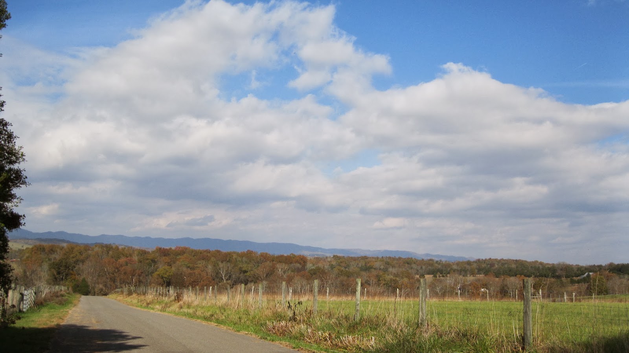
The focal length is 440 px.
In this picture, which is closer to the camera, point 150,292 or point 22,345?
point 22,345

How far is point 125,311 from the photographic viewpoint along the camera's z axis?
28203 mm

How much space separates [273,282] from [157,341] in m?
53.5

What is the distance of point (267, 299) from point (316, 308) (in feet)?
25.1

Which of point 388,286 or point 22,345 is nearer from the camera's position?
point 22,345

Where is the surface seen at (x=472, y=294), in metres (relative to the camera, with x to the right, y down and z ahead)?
(12.76, 9.51, 35.69)

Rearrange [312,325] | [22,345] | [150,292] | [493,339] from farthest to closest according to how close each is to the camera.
[150,292]
[312,325]
[22,345]
[493,339]

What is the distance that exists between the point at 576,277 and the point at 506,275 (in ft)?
157

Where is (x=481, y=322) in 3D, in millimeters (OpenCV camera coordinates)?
(6053, 5304, 16047)

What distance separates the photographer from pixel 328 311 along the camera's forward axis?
47.6 ft

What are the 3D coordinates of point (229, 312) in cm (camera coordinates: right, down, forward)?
(-384, 616, 2003)

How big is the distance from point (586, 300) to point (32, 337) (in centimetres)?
1481

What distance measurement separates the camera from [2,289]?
1554 cm

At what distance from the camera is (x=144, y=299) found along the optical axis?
41031 mm

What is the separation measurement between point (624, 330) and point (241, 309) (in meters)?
15.2

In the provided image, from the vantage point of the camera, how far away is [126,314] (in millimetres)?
25156

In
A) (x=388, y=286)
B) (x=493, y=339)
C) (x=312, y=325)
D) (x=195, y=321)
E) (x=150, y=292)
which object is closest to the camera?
(x=493, y=339)

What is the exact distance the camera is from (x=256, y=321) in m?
16.7

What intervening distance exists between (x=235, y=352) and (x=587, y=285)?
8123 millimetres

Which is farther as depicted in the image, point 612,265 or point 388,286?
point 388,286

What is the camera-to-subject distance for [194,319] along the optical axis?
2145cm

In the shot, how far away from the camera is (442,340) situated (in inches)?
376

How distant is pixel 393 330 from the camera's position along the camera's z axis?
425 inches
